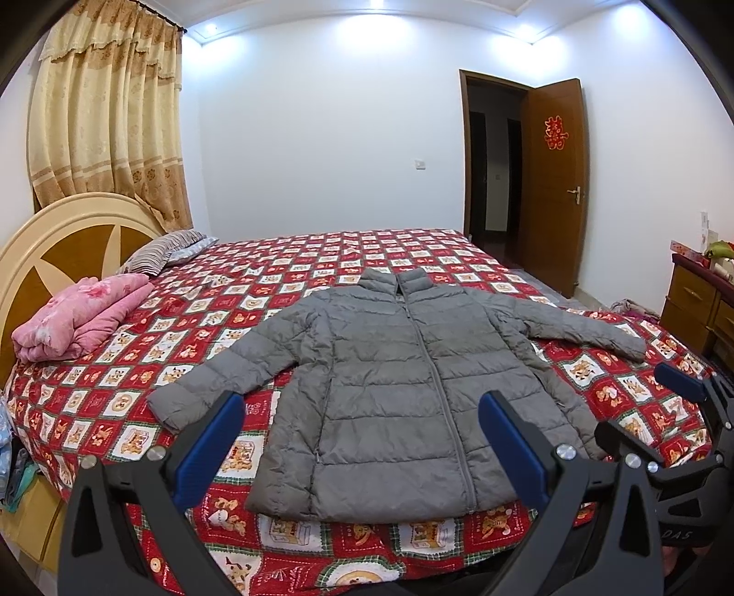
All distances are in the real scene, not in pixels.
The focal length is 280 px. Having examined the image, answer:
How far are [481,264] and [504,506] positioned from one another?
2.959ft

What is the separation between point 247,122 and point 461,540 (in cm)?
288.8

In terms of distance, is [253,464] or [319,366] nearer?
[253,464]

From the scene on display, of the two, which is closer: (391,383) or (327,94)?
(391,383)

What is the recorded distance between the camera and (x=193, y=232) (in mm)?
1513

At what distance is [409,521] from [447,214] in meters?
2.60

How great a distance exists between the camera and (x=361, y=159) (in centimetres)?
221.1

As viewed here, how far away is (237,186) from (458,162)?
6.766ft

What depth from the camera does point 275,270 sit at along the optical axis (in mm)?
1033

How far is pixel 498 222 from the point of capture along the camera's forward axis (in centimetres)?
398.7

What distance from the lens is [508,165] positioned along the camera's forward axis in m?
3.54

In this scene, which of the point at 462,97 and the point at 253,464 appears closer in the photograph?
the point at 253,464

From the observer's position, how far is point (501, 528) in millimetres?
247

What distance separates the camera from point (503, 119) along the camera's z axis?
125.52 inches

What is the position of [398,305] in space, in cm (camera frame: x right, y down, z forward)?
(9.8, -1.7, 68.8)

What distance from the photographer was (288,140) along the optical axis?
6.887ft

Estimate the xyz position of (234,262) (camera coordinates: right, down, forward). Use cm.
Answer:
(-57.8, -23.2, 120.2)

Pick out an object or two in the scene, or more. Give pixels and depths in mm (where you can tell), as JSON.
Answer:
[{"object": "open door", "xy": [555, 183], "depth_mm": 1923}, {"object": "red patterned bedspread", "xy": [321, 256], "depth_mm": 1156}, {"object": "grey puffer jacket", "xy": [390, 381], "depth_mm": 445}, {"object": "headboard", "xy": [60, 234]}, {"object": "wooden dresser", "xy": [702, 298]}, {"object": "folded pink blanket", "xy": [78, 316]}]
